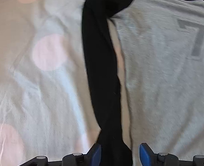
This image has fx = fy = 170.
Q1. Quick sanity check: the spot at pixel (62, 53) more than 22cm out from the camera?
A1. yep

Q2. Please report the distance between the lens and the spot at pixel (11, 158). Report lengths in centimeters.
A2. 21cm

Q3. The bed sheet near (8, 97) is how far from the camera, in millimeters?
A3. 245mm

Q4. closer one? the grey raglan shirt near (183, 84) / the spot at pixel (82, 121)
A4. the spot at pixel (82, 121)

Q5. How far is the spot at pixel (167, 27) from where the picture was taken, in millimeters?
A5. 328mm

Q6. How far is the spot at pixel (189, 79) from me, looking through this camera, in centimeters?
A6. 29cm

